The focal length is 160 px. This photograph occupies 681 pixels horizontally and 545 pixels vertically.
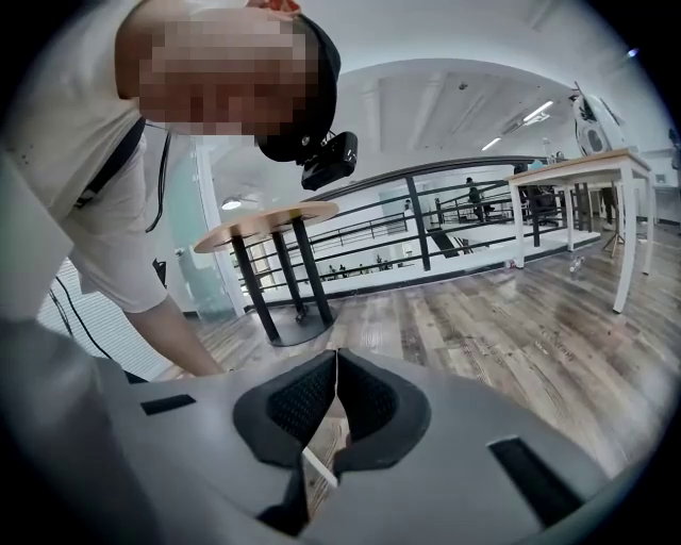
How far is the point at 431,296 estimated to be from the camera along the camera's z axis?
104.4 centimetres

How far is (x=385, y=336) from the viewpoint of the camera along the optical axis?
0.789 meters

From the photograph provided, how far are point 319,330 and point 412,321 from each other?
22.62 inches

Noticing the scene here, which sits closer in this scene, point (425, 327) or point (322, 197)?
point (425, 327)

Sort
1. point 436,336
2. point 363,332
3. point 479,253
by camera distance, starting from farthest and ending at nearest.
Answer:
point 479,253, point 363,332, point 436,336

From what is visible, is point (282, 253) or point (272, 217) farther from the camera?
point (282, 253)

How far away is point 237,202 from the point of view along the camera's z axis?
364.8 centimetres

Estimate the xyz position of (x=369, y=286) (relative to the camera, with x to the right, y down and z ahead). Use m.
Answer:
(0.281, 0.162, 1.390)

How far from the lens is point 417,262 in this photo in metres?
1.522

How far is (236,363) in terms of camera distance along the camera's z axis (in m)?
0.821

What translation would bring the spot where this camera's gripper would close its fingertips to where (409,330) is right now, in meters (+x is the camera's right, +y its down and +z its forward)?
(0.385, 0.276, 0.674)

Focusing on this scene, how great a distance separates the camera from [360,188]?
1326mm

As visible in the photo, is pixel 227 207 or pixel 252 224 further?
pixel 227 207

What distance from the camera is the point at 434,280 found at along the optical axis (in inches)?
48.78

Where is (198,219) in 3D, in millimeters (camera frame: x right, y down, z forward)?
(-1636, -572, 1508)

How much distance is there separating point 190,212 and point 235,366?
1878 millimetres

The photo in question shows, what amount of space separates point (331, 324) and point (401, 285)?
26.93 inches

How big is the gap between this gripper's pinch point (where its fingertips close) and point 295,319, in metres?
1.254

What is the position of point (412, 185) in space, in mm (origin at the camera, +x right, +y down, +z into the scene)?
(629, -696, 1202)

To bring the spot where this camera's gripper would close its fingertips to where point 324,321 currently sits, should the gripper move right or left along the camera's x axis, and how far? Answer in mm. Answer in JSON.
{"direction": "left", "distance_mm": 88}

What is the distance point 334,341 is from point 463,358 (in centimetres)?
63.9

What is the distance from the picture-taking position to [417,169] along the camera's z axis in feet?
3.756

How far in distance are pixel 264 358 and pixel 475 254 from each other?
1.951 m

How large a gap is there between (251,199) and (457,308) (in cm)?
538.4

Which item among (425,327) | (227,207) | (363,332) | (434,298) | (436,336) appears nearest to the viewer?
(436,336)

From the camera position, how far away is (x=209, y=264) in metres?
1.618

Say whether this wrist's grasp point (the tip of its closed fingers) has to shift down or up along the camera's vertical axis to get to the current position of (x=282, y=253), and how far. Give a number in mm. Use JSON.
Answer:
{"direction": "up", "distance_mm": 174}
